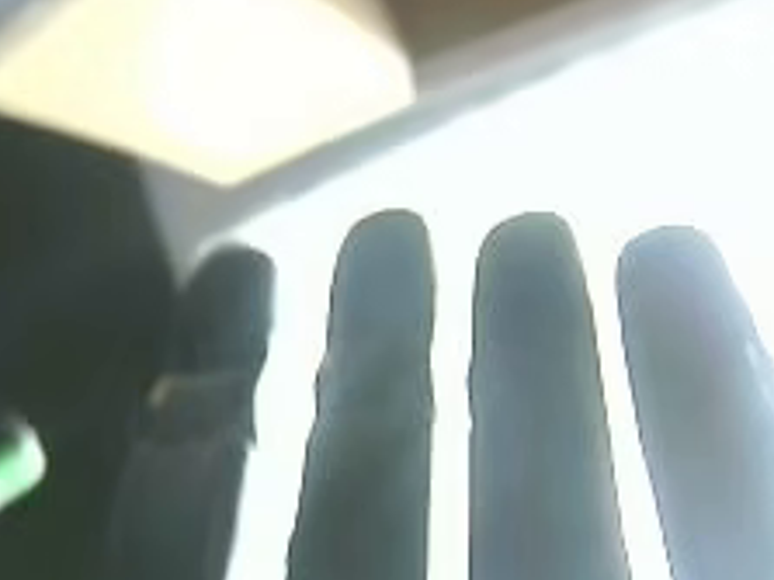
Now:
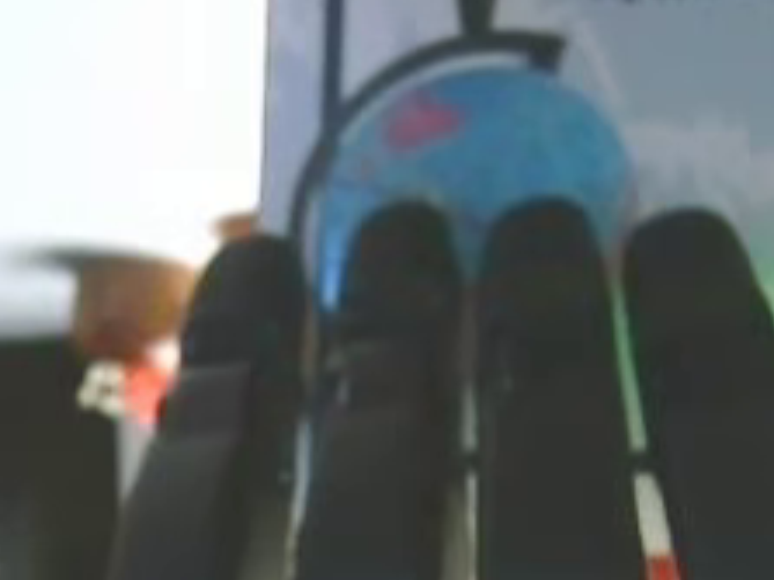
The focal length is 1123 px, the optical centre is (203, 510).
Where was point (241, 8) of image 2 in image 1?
out of view
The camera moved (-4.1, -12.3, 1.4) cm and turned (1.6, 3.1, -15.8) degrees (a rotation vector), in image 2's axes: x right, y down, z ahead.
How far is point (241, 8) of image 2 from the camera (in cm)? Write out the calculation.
In image 1: out of view, so can't triangulate
Depth by eye ≈ 21.3 cm
